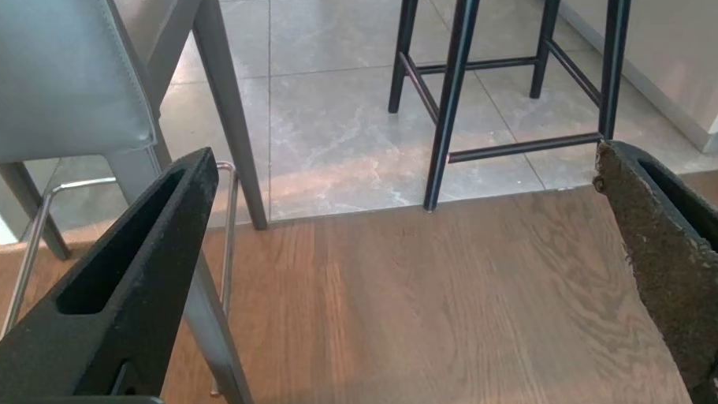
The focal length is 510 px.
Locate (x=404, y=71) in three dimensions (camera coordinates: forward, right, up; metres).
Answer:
(1.234, 0.113, 0.320)

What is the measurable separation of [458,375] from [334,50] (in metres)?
1.11

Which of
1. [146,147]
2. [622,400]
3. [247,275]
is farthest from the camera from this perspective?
[247,275]

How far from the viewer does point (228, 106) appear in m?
0.81

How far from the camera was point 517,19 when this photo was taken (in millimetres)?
1724

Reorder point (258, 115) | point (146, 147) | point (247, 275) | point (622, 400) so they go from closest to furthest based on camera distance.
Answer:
point (146, 147) < point (622, 400) < point (247, 275) < point (258, 115)

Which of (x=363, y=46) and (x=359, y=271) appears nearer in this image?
(x=359, y=271)

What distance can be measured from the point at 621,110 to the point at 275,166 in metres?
0.91

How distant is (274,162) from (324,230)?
0.25 meters

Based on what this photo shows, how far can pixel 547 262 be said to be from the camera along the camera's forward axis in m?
0.97

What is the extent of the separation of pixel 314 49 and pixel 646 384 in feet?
4.14

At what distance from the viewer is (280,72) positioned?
1504mm

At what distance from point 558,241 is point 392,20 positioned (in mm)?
1051

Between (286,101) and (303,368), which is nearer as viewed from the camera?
(303,368)

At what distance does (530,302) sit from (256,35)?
1.24 meters

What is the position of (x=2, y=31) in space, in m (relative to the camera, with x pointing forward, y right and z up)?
(0.320, -0.225, 0.107)

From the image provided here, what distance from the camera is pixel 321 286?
3.119 feet

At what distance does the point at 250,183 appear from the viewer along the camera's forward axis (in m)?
0.95

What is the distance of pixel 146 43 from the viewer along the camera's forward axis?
422mm

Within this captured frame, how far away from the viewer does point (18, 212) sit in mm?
1046

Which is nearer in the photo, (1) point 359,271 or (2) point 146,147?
(2) point 146,147

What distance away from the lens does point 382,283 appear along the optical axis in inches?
37.48

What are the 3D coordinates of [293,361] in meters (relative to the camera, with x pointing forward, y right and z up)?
(0.848, -0.105, -0.259)
